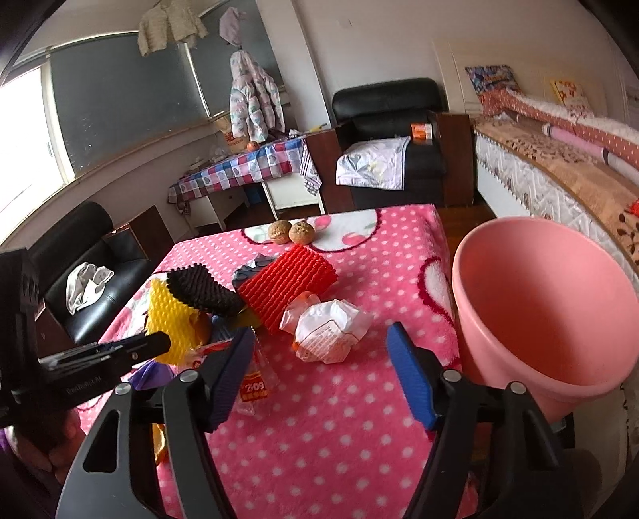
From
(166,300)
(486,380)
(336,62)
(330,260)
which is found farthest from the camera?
(336,62)

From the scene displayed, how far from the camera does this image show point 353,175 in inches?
50.02

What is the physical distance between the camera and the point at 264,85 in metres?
1.433

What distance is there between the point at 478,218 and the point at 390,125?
85.6cm

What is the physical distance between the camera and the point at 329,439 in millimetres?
138

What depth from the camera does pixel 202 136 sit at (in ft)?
6.555

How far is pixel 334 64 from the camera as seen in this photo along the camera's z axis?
1.468m

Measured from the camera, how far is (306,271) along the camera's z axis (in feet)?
0.809

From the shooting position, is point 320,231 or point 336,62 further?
point 336,62

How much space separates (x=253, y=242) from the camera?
403 millimetres

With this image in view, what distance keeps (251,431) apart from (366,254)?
0.232 m

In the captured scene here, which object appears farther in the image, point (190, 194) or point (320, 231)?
point (190, 194)

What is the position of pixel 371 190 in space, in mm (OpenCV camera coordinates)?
(285, -410, 1319)

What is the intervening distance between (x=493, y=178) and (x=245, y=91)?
1.620 m

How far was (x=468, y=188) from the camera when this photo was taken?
1146 mm

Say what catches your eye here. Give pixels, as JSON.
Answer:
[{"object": "pink plastic bucket", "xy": [550, 311]}]

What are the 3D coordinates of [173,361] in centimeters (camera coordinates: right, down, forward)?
(-13.4, 9.0, 18.2)

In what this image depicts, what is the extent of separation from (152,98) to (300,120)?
4.533 feet
